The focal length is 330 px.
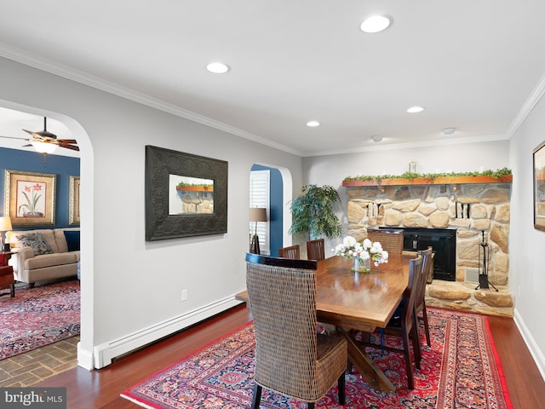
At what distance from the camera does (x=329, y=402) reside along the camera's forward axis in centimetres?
224

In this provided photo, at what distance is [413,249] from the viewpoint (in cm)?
505

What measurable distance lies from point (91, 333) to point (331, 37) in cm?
280

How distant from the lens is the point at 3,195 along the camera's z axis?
5.67 metres

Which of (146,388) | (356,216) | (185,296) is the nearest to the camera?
(146,388)

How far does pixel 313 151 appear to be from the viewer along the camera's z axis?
19.2 feet

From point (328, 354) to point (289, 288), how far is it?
525 millimetres

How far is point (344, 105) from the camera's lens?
10.7 feet

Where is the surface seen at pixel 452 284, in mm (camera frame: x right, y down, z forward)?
(2494, 1103, 4598)

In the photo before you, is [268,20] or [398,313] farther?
[398,313]

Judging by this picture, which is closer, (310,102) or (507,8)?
(507,8)

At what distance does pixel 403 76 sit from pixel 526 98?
1351 mm

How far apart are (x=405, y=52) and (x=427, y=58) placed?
198mm

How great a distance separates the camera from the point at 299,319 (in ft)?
5.78

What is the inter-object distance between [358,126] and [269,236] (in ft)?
10.6

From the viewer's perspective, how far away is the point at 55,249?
589cm

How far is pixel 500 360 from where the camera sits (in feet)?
9.34

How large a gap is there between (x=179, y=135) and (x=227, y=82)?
3.40ft

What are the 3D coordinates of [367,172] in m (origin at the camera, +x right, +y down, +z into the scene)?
(1.55, -0.52, 5.44)

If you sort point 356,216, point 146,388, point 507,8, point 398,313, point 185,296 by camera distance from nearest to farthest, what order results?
point 507,8
point 146,388
point 398,313
point 185,296
point 356,216

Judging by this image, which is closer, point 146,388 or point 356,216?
point 146,388

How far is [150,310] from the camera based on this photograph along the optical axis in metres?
3.16

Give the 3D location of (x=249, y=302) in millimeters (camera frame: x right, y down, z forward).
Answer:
(-131, 567, 1930)
